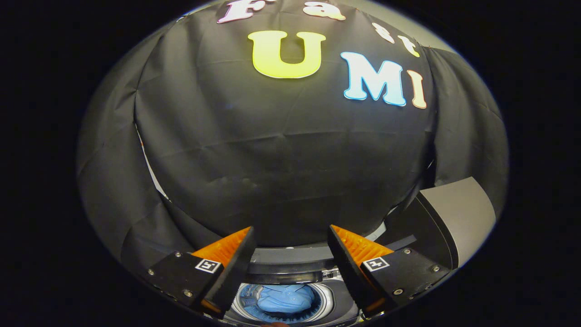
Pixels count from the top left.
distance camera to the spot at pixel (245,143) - 54 centimeters
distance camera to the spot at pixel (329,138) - 60 centimeters
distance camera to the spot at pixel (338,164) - 67 centimeters
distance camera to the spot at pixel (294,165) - 63 centimeters
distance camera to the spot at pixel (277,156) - 59 centimeters
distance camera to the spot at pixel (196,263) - 6 centimeters
